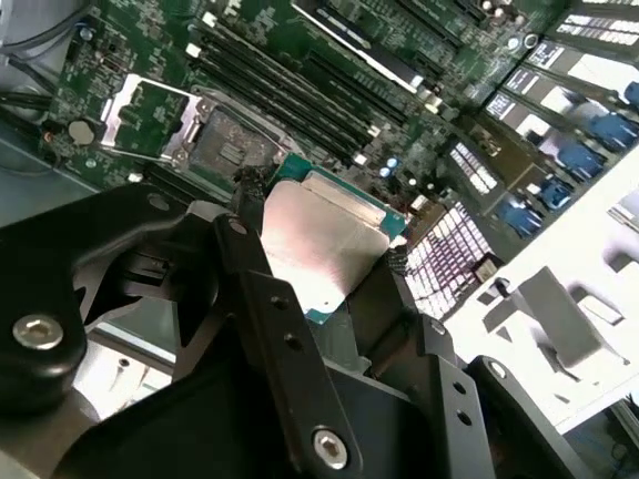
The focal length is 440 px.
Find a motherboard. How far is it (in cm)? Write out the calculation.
Location: (203, 91)
Endpoints: (52, 105), (485, 105)
Size in the image = 485 - 52 = 433 px
True size ≈ 34.0 cm
Depth = focal length * true size / size in the image = 440 * 34.0 / 433 = 34.5 cm
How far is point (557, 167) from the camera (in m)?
0.243
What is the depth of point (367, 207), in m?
0.137
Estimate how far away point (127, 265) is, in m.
0.098
